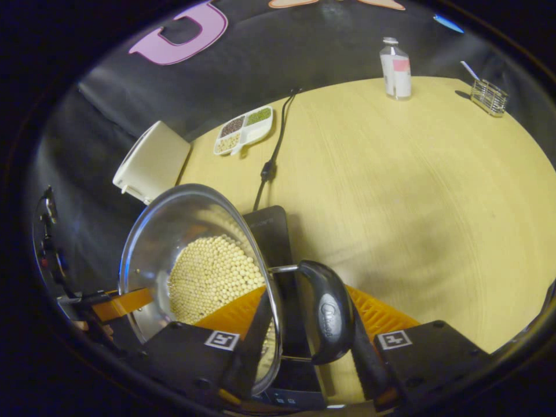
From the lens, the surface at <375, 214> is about 21cm away.
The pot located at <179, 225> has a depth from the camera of 23cm.
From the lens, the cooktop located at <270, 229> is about 21cm away.
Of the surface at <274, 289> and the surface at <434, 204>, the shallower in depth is the surface at <274, 289>.
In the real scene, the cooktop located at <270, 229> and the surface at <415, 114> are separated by 37cm, point to point.
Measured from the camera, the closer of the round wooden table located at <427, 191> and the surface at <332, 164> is the round wooden table located at <427, 191>.
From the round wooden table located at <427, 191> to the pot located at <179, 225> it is 34cm.
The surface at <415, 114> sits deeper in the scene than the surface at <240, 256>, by 5cm.
